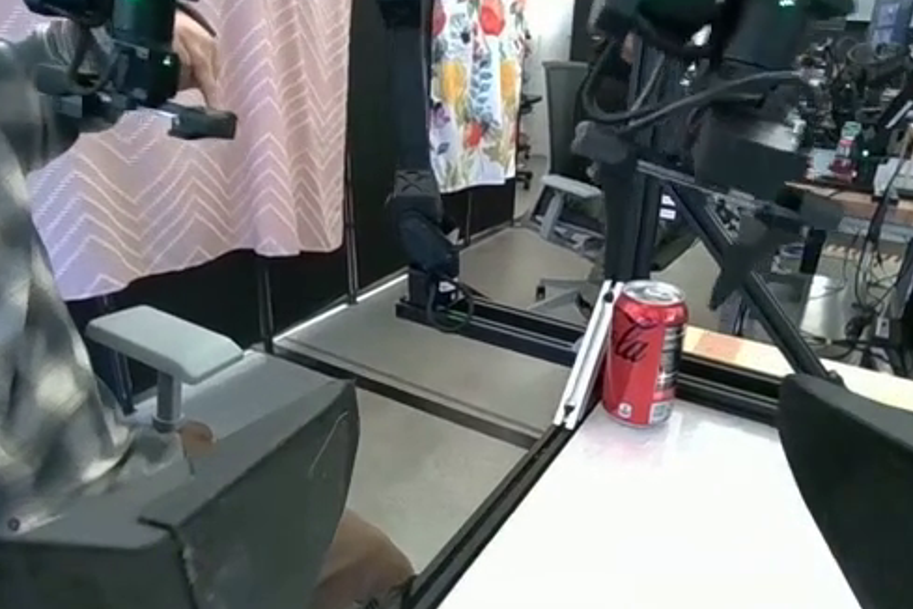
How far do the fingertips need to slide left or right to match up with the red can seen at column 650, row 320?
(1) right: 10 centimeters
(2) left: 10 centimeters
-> 1
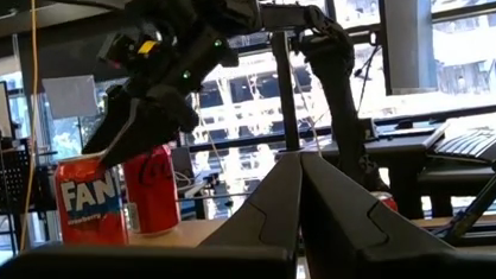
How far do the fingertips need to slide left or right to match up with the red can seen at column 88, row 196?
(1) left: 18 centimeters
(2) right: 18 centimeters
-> 1
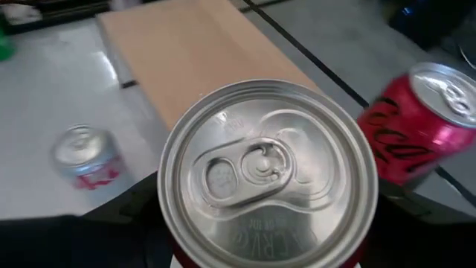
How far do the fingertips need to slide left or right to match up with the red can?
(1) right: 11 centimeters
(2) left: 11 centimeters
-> 1
